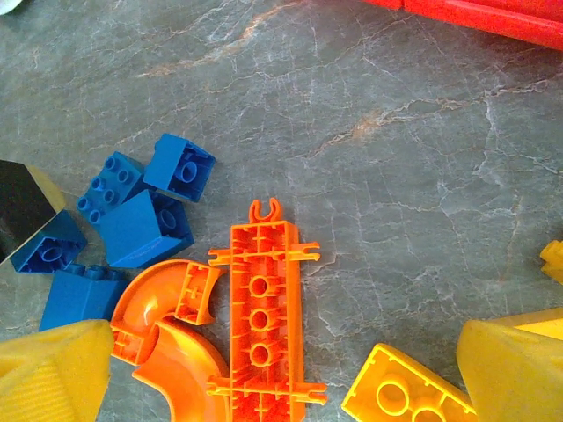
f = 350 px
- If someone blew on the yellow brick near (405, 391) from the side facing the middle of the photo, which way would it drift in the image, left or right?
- Right
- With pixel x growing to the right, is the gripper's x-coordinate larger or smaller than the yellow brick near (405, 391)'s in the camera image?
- Smaller
